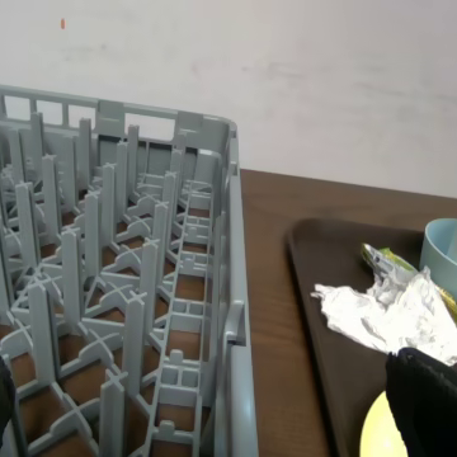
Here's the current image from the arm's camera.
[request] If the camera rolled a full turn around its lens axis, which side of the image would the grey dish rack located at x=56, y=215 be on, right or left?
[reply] Left.
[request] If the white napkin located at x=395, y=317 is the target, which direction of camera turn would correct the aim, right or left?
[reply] Right.
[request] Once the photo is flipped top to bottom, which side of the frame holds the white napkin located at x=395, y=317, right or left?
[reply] Right.
